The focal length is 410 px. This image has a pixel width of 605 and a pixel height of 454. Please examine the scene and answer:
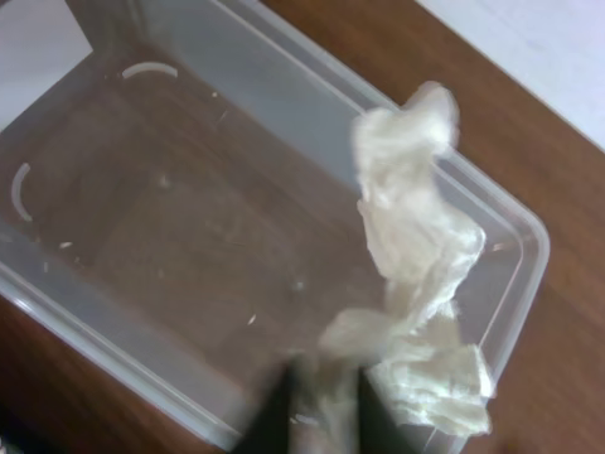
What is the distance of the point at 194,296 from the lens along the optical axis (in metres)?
0.29

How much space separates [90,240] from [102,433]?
0.404 ft

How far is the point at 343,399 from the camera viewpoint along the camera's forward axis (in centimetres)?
8.1

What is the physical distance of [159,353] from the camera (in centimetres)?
27.4

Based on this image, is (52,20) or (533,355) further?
(533,355)

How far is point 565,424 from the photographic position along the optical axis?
0.996ft

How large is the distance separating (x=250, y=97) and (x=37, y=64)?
0.451 feet

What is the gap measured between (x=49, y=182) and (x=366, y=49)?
27.0 cm

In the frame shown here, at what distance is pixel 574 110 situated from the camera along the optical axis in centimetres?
35.4

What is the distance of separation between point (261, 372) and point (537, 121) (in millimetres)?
329

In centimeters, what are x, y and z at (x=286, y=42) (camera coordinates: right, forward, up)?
(-0.9, 24.1, 10.8)

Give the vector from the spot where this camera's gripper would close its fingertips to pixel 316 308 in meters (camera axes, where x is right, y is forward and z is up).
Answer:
(0.006, 0.201, -0.025)

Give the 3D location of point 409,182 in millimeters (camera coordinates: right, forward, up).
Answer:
(28, 105, 12)

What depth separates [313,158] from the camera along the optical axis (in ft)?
1.05

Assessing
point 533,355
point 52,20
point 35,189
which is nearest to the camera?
point 52,20

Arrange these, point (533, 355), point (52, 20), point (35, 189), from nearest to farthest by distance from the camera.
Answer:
point (52, 20)
point (35, 189)
point (533, 355)

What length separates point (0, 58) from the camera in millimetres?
259

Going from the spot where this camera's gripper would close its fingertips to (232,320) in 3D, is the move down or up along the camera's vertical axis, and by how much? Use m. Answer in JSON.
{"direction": "down", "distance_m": 0.031}

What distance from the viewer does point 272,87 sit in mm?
284

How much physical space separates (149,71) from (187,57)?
31mm

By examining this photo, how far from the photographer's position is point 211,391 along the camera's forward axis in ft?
0.90

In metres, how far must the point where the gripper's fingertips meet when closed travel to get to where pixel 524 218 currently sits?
0.18

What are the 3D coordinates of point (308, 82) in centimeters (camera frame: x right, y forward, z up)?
(0.4, 25.5, 9.0)

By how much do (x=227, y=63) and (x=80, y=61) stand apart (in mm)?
100

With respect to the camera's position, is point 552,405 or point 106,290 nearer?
point 106,290

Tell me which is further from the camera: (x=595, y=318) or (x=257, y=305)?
(x=595, y=318)

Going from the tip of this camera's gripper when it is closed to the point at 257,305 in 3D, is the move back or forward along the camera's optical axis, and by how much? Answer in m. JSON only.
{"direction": "forward", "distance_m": 0.196}
